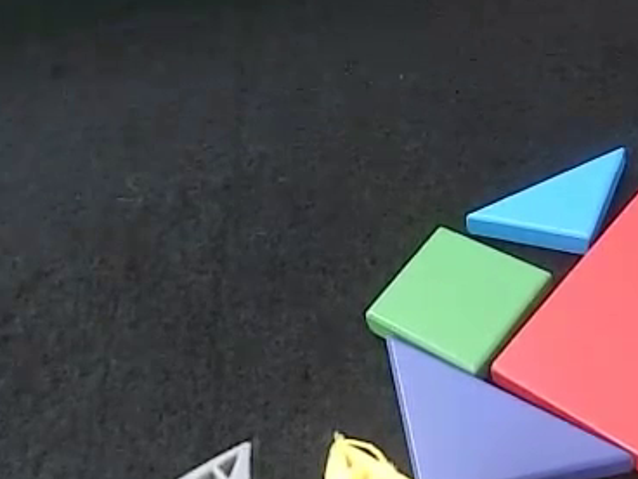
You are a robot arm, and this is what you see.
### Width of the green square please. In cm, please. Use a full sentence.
Measured across, the green square comes to 3.3 cm.

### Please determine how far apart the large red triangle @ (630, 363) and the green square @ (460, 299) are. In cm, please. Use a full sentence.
Between the large red triangle @ (630, 363) and the green square, the distance is 4.3 cm.

